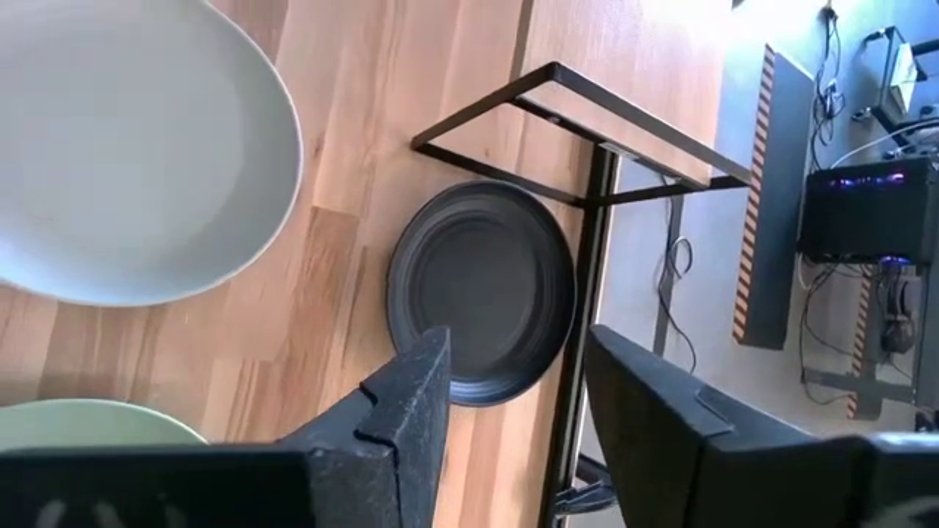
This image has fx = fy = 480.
* **end effector move to the off-white plate at (x=151, y=154) (L/R, U/D, F/B):** 22 cm to the left; 2 cm up; 21 cm forward
* **the round dark plate at (x=480, y=272) along-axis offset from the gripper tips:** 31 cm
* **the round dark plate at (x=480, y=272) lateral offset from jaws:** 1 cm to the left
